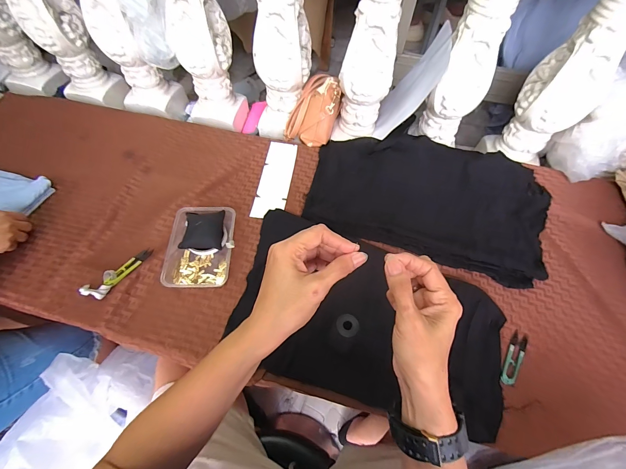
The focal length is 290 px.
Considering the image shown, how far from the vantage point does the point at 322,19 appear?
1.047m

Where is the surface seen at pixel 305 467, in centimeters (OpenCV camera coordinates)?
(-1.5, 43.6, 54.6)

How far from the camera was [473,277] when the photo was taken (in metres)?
0.584

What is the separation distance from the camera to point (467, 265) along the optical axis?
1.932 ft

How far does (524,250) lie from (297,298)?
21.32 inches

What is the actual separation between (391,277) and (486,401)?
0.369 m

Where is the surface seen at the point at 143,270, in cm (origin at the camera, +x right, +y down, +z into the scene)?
(-32.6, 7.0, 55.9)

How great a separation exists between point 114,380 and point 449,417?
2.514ft

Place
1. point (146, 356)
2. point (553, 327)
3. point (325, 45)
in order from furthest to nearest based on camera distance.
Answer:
1. point (325, 45)
2. point (146, 356)
3. point (553, 327)

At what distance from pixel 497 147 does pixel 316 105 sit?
1.563 feet

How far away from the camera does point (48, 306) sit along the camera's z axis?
1.715ft

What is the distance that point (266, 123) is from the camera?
82.2 cm

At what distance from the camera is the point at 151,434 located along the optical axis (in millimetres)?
290

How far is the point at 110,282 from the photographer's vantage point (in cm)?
53.1

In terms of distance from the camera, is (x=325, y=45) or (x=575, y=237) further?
(x=325, y=45)

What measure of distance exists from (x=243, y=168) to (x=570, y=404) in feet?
2.499

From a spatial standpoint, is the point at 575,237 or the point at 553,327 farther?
the point at 575,237

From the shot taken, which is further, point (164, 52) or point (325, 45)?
point (325, 45)

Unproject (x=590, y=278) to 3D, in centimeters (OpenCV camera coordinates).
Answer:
(54.0, 8.5, 56.8)

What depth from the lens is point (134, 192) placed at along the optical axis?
2.168ft

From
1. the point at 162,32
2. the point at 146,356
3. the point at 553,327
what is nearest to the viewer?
the point at 553,327

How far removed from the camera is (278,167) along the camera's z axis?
28.23 inches

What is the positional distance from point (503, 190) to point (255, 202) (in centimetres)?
56.0
